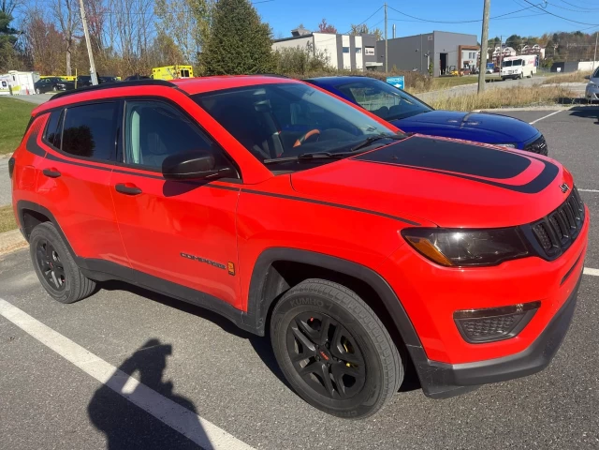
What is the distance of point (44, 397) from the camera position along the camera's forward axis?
3117 millimetres

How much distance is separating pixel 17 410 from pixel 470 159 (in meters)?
3.08

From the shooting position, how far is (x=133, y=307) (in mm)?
4293

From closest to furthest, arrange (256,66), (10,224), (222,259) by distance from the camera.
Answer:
(222,259)
(10,224)
(256,66)

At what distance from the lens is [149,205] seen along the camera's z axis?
3.20 meters

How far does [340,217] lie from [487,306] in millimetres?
759

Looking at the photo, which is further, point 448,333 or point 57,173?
point 57,173

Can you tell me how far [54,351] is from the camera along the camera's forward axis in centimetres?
367

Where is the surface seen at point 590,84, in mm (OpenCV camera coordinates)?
(10630, -5118, 18047)

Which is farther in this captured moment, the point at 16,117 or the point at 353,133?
the point at 16,117

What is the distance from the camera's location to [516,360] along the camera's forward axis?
223 cm

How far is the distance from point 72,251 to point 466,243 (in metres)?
3.26

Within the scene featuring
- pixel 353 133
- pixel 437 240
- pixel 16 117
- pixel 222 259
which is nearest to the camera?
pixel 437 240

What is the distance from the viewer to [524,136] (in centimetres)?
533

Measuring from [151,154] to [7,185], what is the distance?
7.81m

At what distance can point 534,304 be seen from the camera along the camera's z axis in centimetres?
219

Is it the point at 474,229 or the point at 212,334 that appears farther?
the point at 212,334

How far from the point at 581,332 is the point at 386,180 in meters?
1.90

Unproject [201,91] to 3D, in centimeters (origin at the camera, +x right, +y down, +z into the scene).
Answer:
(-65, -89, 328)

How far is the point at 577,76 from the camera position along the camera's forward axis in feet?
136

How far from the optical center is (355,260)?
229 cm

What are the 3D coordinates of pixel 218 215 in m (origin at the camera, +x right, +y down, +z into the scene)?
(-0.46, -0.06, 2.80)

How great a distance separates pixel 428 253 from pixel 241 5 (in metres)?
29.0
